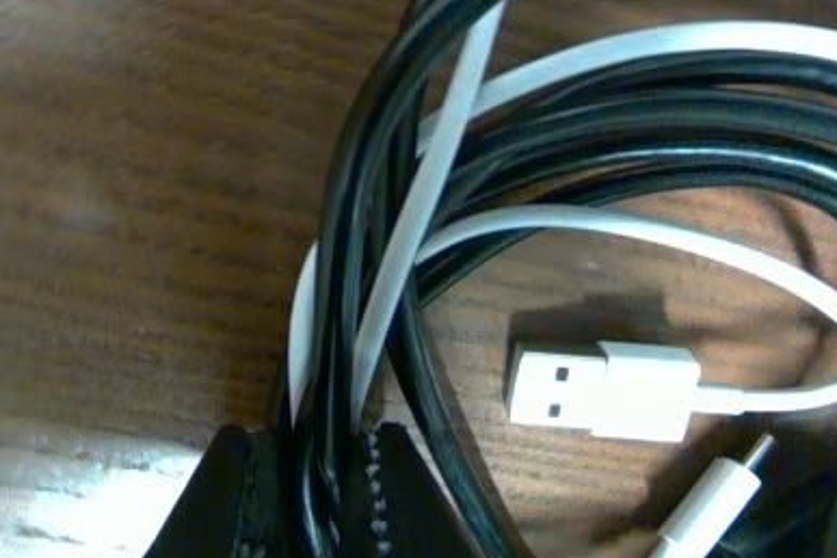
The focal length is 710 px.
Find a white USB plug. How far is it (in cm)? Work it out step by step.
Position in the image: (606, 388)
Opposite edges: (597, 436), (607, 341)
Apparent span = sqrt((607 - 597)**2 + (436 - 341)**2) = 96 px
Physical span ~ 1.5 cm
Depth = focal length * physical span / apparent span = 710 * 1.5 / 96 = 11.1 cm
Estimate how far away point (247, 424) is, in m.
0.10
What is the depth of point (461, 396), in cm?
10.7
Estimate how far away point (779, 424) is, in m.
0.12
